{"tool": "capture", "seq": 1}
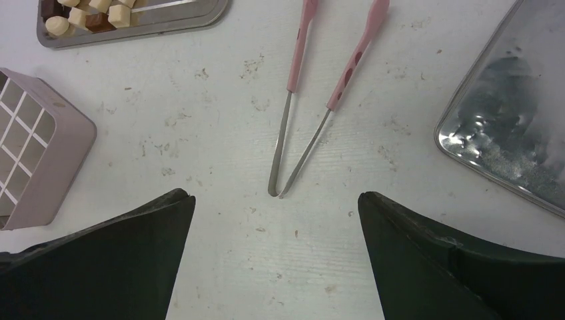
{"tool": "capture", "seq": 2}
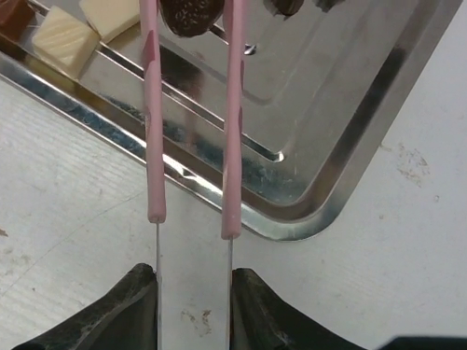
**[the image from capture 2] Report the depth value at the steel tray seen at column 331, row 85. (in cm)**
24 cm

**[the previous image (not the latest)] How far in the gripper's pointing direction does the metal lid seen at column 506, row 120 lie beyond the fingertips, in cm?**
11 cm

